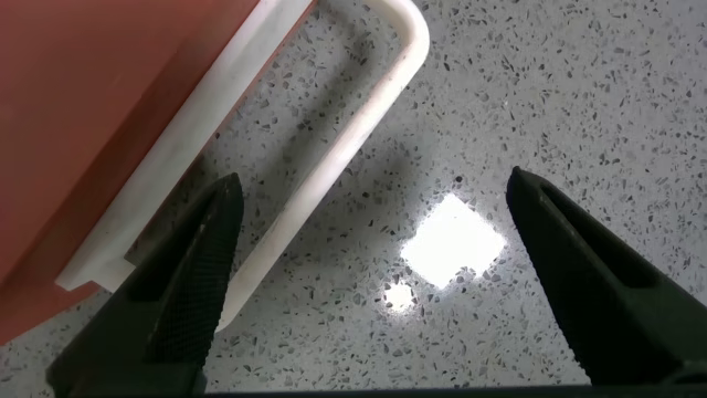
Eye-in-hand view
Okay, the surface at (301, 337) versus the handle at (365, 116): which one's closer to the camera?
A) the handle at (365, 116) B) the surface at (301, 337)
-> A
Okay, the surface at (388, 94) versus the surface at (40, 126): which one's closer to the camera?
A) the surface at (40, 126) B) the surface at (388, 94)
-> A
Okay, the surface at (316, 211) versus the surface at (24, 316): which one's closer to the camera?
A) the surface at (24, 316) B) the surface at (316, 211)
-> A
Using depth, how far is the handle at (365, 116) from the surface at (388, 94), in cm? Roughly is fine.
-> 1 cm
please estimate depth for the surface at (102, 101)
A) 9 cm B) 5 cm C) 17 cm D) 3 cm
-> A
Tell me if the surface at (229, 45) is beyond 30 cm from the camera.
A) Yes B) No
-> B
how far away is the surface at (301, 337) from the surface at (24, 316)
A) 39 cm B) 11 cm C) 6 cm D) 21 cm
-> B
